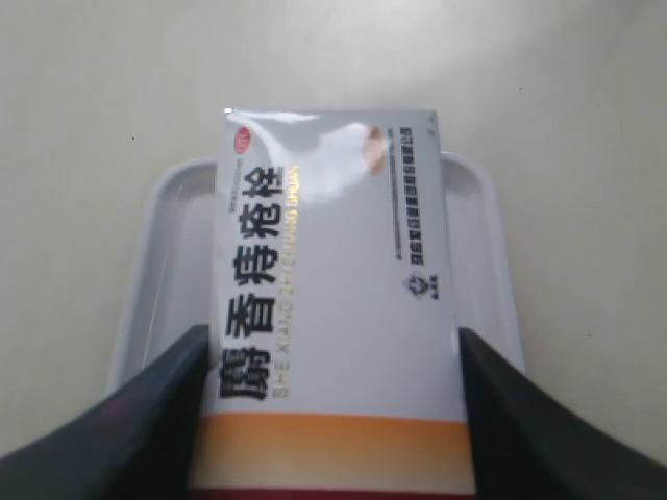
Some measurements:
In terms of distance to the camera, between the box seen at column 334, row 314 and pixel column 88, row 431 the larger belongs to the box seen at column 334, row 314.
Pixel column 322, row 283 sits 4 in from the camera.
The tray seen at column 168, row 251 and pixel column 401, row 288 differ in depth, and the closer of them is pixel column 401, row 288.
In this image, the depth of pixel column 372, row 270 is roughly 4 in.
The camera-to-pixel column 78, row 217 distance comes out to 12 in.
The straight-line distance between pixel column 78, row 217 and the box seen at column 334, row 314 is 10 in.
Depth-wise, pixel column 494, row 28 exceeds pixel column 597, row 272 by 3 in.
